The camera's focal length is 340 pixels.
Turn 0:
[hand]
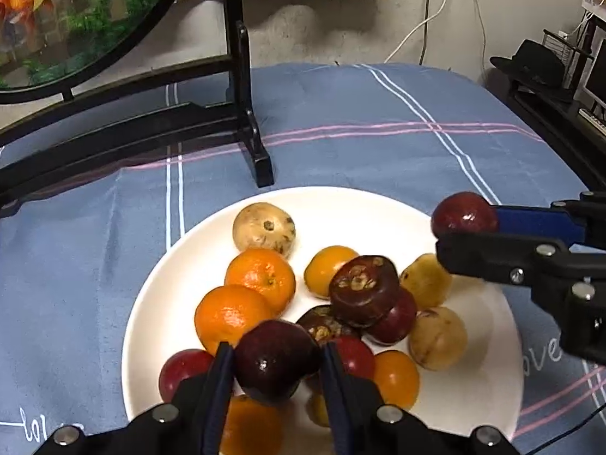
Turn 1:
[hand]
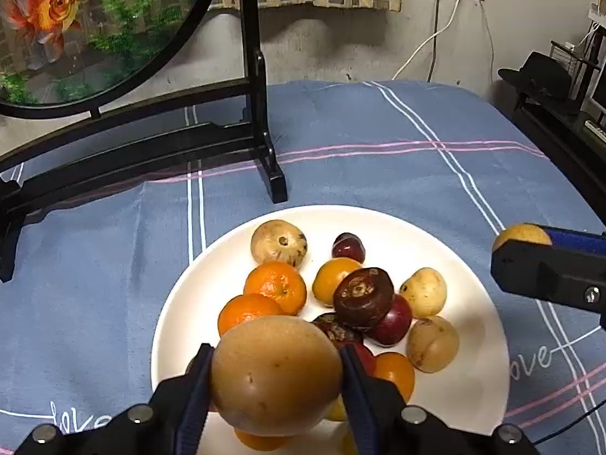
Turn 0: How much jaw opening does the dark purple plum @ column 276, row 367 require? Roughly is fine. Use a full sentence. The real width of the dark purple plum @ column 276, row 367 is roughly 3 cm.
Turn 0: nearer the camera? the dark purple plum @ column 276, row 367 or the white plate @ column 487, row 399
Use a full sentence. Weighing the dark purple plum @ column 276, row 367 against the white plate @ column 487, row 399 for camera distance, the nearer is the dark purple plum.
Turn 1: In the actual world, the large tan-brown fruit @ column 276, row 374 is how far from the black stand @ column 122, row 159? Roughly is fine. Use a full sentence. The distance separating the large tan-brown fruit @ column 276, row 374 and the black stand @ column 122, row 159 is roughly 33 cm.
